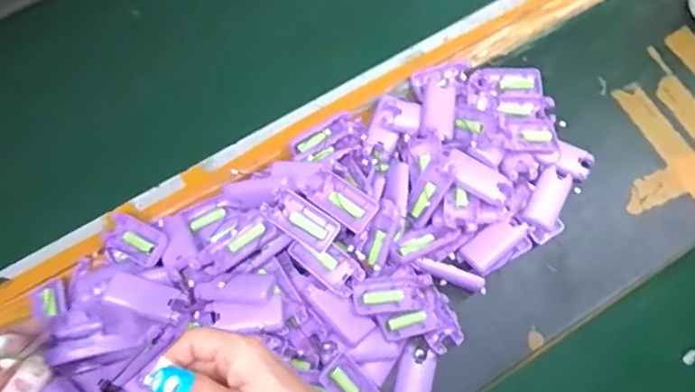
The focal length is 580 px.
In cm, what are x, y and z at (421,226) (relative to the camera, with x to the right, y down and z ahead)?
(9.4, 3.8, 73.5)

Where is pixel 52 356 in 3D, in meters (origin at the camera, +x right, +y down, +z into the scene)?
(-0.218, 0.118, 0.427)

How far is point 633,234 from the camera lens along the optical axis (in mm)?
756

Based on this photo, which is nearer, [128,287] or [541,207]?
[128,287]

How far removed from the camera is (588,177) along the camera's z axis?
0.784 metres

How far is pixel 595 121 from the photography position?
809 mm

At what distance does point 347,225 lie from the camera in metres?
0.697

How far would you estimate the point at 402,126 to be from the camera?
750 millimetres

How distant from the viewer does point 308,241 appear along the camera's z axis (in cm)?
68.6

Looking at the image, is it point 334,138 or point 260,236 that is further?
point 334,138

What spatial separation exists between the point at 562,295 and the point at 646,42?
39.8 cm

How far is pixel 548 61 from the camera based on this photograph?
83.8cm

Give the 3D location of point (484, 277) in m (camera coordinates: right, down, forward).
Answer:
(0.171, 0.102, 0.723)

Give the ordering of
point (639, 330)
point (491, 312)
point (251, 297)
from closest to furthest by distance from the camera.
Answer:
point (251, 297) < point (491, 312) < point (639, 330)

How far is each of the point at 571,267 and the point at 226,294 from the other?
17.26 inches

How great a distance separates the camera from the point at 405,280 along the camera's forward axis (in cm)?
69.9

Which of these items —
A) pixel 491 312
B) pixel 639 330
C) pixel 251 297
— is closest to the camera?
pixel 251 297

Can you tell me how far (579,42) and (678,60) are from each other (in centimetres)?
13.8

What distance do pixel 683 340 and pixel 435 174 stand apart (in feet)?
3.373

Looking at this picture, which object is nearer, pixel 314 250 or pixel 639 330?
pixel 314 250

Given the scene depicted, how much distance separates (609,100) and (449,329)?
0.402 meters

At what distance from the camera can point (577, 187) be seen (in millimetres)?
775

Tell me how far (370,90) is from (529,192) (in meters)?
0.253
